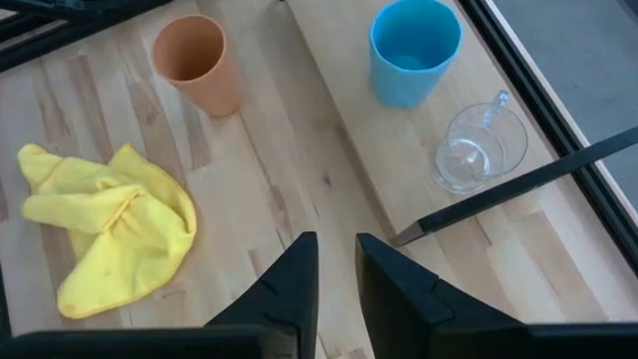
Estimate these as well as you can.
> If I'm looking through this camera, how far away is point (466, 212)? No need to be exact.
around 28cm
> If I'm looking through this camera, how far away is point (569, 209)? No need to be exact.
around 45cm
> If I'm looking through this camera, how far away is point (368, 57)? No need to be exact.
around 47cm
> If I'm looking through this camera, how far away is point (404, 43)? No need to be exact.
around 43cm
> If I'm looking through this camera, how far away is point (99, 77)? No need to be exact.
around 54cm
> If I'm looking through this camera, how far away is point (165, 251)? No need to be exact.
around 43cm
